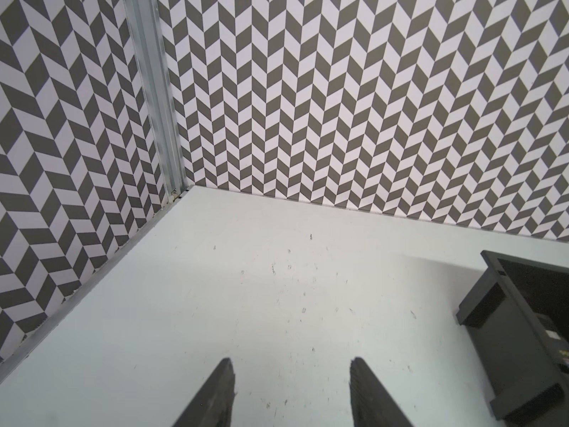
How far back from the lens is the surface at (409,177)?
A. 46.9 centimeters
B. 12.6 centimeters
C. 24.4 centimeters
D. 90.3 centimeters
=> A
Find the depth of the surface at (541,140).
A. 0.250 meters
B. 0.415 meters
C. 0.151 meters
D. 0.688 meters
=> B
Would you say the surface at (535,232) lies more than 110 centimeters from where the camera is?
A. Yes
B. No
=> B
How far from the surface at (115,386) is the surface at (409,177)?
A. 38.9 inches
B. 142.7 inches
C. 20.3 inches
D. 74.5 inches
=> C
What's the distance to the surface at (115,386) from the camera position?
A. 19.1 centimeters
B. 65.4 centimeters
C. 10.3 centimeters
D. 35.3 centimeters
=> A
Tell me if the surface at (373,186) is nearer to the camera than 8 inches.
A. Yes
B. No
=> B
